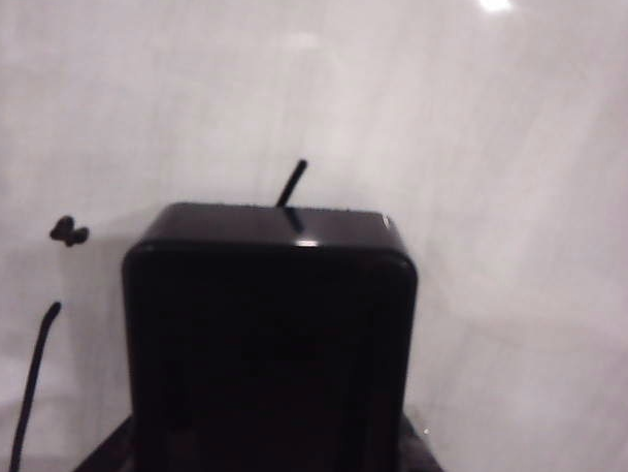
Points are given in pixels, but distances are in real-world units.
Input: Tell me how far it is between the point at (231, 452) and the point at (373, 375). A rough figure will do.
Output: About 3 centimetres apart.
Input: Does the gap between the lens and the point at (373, 375) exceed 20 centimetres? (Y/N)
Output: N
Input: how far apart the point at (230, 259) and the point at (338, 253)
A rough figure will do.
Output: My estimate is 2 centimetres.
